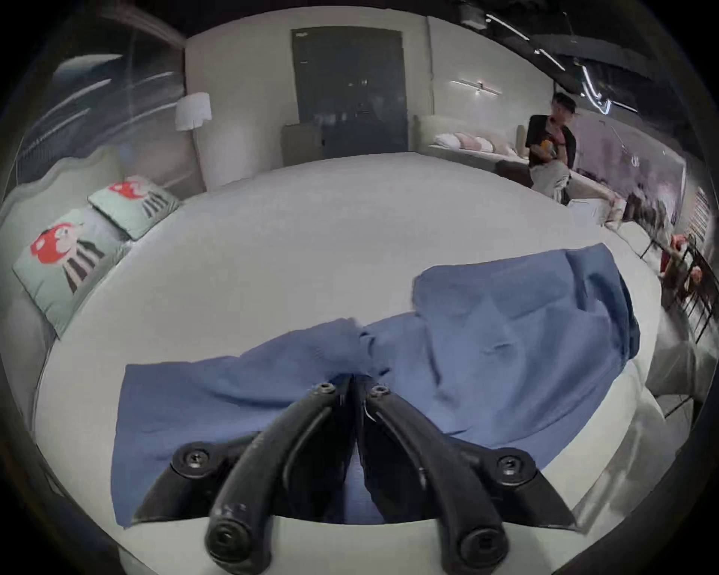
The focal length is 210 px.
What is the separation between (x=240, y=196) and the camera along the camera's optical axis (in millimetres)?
608

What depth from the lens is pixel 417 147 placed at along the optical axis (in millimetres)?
2504

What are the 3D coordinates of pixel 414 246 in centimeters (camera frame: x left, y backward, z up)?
(-6.6, -25.0, 5.0)

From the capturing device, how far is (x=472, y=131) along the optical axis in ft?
7.56

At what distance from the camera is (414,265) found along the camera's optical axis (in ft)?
0.72

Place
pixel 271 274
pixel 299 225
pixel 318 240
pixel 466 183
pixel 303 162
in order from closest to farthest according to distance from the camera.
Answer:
pixel 271 274 → pixel 318 240 → pixel 299 225 → pixel 466 183 → pixel 303 162

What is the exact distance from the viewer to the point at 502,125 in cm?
245.4

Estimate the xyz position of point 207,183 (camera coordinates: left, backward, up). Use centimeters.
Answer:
(191.6, -201.5, 129.6)

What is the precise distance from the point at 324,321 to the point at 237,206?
0.52m

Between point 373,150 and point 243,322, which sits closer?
point 243,322

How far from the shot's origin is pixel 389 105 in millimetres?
2133

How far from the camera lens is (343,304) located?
0.19 metres

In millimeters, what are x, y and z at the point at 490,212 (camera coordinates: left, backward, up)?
(-247, -341, 143)

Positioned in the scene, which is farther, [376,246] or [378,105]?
[378,105]

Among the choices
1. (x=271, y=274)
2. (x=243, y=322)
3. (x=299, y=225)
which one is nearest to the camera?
(x=243, y=322)

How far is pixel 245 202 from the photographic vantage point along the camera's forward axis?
519 mm

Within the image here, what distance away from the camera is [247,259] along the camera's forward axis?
0.853ft

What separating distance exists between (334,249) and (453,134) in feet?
9.79

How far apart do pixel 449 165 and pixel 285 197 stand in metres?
0.73

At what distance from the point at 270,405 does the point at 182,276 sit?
26.4 centimetres

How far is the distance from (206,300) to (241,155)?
2725 mm

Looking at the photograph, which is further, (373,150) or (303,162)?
(373,150)

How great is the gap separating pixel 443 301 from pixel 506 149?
11.903 feet
